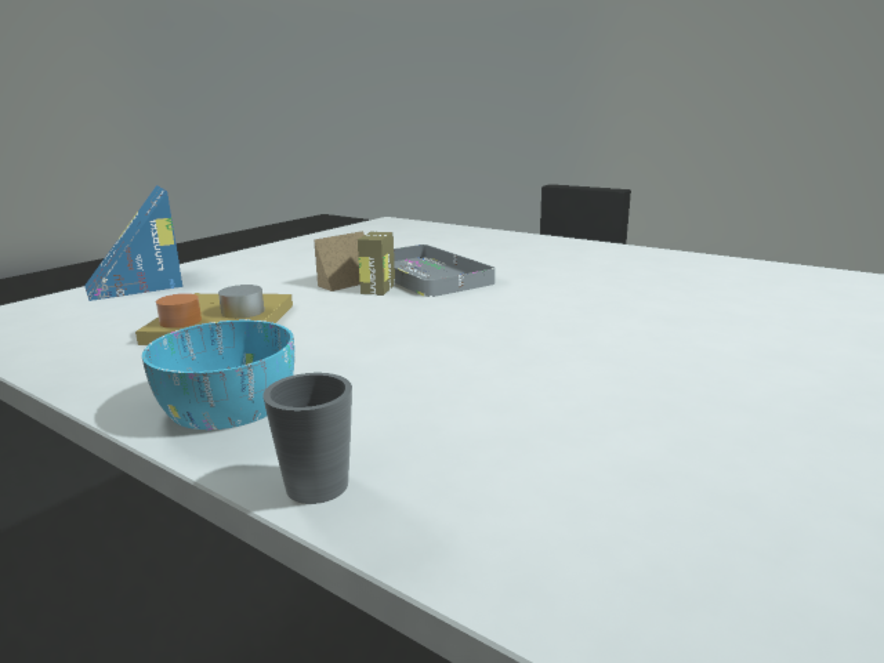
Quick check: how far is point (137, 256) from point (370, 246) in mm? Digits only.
343
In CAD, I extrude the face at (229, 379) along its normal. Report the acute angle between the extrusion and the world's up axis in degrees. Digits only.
88
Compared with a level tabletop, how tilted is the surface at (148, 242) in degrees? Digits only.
90
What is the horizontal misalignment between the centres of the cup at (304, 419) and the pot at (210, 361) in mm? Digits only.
172
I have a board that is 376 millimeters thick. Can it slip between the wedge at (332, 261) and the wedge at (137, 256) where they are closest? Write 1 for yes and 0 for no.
0
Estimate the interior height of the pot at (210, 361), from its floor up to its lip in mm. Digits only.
55
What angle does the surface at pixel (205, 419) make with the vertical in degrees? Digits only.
21
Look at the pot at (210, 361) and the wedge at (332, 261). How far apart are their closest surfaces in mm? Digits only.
298
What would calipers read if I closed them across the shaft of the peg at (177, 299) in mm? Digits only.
47
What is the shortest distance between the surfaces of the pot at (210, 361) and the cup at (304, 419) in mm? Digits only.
80
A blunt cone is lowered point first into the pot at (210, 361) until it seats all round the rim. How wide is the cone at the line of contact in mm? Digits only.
123
